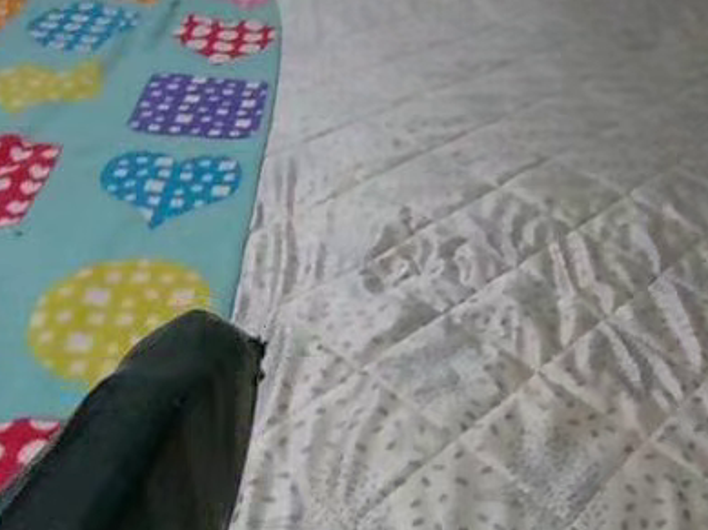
**Compared with point x=423, y=416, is point x=474, y=315 farther from the camera?
A: No
B: Yes**
B

**From where this photo was taken, how far away is point x=148, y=190?
A: 15.5 inches
B: 28.3 inches**
B

**Taking point x=541, y=254 as the reference, how far behind it is point x=388, y=99 in depth?
A: 5.8 inches
B: 8.7 inches
C: 3.8 inches**
B

**distance from camera to point x=614, y=234?
A: 15.3 inches
B: 27.8 inches
C: 8.4 inches**
B

